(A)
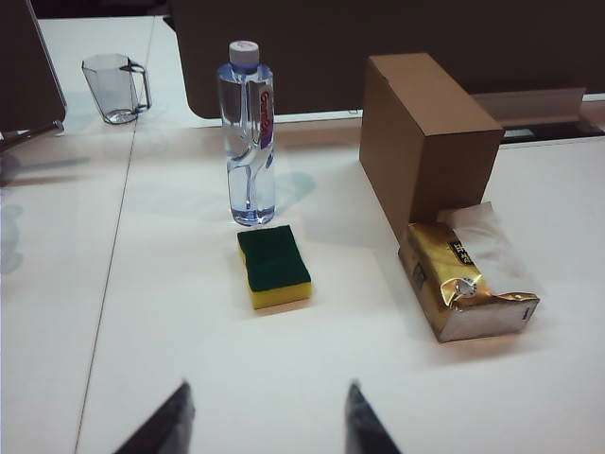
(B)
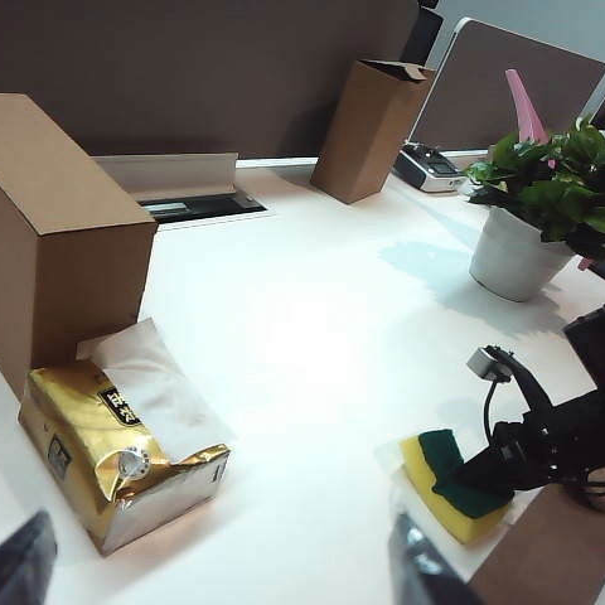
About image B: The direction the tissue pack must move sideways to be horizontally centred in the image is right.
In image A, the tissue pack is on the right.
